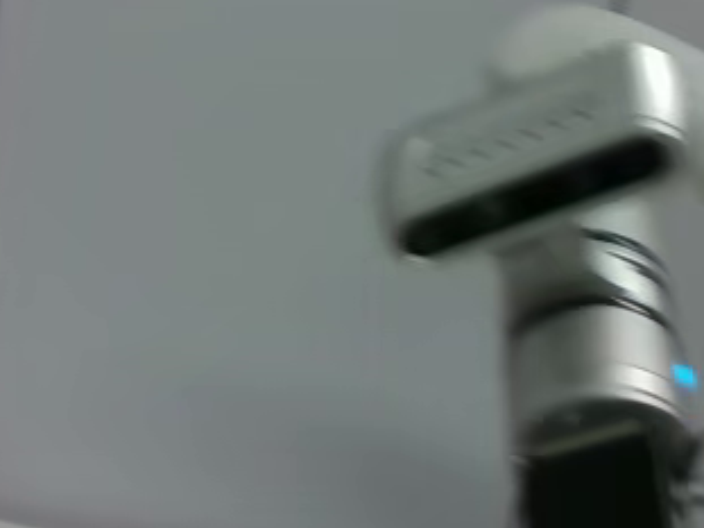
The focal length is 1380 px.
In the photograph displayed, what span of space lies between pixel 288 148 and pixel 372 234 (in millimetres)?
74

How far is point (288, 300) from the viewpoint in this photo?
0.868 meters

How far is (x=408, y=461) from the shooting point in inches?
34.20

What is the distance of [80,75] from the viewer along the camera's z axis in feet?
2.850

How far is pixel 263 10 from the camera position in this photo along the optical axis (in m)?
0.841

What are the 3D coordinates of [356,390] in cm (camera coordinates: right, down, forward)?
(0.3, 8.0, 86.8)

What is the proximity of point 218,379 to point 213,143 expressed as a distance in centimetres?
15.2

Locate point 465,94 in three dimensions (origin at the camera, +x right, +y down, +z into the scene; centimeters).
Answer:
(6.7, -10.1, 82.6)

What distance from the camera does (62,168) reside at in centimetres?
88.2

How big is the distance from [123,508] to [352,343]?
19.6cm

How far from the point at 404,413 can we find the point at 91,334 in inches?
8.31

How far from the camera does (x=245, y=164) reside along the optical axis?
859mm

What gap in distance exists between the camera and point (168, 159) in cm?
86.7

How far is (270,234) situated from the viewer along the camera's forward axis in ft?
2.830

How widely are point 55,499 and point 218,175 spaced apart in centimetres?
25.1

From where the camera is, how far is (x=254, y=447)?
2.910ft

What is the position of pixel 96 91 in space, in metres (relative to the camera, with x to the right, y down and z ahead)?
(-0.163, -0.110, 0.868)

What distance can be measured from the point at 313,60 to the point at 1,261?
9.86 inches
